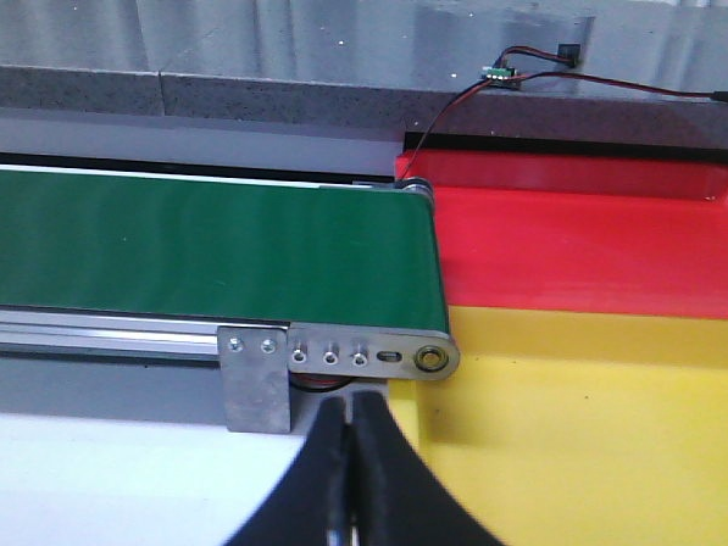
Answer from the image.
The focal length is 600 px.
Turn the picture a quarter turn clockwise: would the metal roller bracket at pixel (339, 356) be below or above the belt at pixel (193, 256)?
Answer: Below
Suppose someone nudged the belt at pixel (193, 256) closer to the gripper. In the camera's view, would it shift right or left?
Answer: Right
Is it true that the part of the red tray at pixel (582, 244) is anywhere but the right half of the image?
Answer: No
